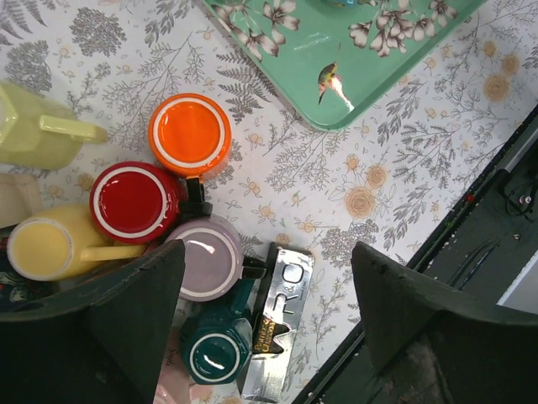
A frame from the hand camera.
Let me know if the pale yellow-green mug seen at (42, 134) or the red mug seen at (135, 197) is nearer to the fingertips.
=> the red mug
which way to nudge the arm for the orange mug seen at (189, 132), left or right
=> left
Along the tool's pointing axis, how far past the tip is the yellow mug seen at (56, 244)? Give it in centimetres.
=> ~8.0 cm
How far must I translate sideways so my jaws align with the yellow mug seen at (56, 244)? Give it in centimetres.
=> left: 19.2 cm
How far is it, along the gripper's heading, from the fingertips to the orange mug seen at (189, 132)? Give it in centimetres.
=> ~18.6 cm
